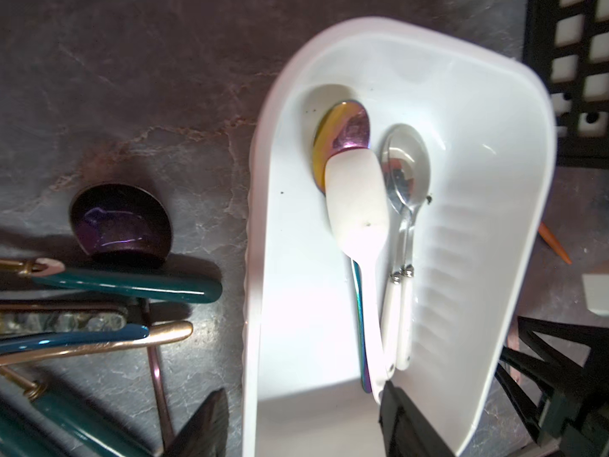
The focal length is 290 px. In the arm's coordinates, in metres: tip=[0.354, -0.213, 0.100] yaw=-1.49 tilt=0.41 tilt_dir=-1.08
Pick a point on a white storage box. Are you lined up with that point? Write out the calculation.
White storage box: pixel (424, 79)
Spot straight below the gripper: (250, 282)
Error right in the picture ≈ 0.092 m
Error up in the picture ≈ 0.106 m
Picture right, in the arm's axes = (cos(yaw), sin(yaw)) = (cos(-1.49), sin(-1.49)) = (0.081, -0.997)
Picture up, in the arm's axes = (-sin(yaw), cos(yaw)) = (0.997, 0.081)
Move = error right × picture right + error up × picture up = 0.092 × (0.081, -0.997) + 0.106 × (0.997, 0.081) = (0.113, -0.083) m
New position = tip + move = (0.354, -0.213) + (0.113, -0.083) = (0.467, -0.296) m
Distance to move = √(0.113² + (-0.083)²) = 0.140 m
Lined up (within 0.02 m)? 0.140 ≥ 0.02, so no
